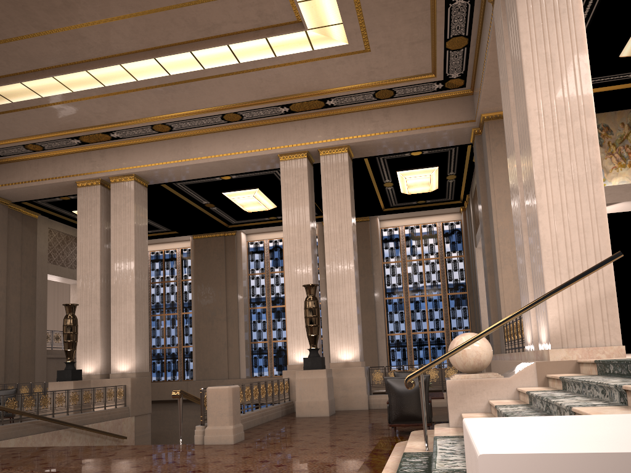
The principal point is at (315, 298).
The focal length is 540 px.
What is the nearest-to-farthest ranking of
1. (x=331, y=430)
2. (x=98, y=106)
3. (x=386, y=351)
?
(x=331, y=430) < (x=98, y=106) < (x=386, y=351)

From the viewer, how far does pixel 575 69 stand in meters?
6.06

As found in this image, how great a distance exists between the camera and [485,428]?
1.74 metres

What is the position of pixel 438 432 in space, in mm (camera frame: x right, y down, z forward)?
(1259, 1372, 5560)

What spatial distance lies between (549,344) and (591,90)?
2.85 m

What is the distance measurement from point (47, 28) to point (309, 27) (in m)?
4.83

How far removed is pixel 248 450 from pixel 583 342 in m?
4.17

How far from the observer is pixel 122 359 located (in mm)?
14016

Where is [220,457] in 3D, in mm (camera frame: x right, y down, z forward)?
(-1148, 1912, 6545)

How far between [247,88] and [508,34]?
652 centimetres

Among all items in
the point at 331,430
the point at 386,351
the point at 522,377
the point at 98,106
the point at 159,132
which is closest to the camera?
the point at 522,377

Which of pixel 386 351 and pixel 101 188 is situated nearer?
pixel 101 188

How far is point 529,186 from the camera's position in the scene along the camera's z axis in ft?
20.8

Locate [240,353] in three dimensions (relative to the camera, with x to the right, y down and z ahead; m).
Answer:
(-2.85, 2.05, 20.47)

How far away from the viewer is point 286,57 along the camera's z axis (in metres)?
11.1

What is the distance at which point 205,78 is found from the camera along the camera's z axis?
1173cm

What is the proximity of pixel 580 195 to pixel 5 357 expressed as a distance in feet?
51.6

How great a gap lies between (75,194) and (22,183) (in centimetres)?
139

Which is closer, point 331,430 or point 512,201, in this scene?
point 512,201

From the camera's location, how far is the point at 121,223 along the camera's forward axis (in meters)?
14.5

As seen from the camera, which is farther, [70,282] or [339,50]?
[70,282]

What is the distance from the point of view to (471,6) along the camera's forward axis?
31.6 ft

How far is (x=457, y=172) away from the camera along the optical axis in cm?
1601
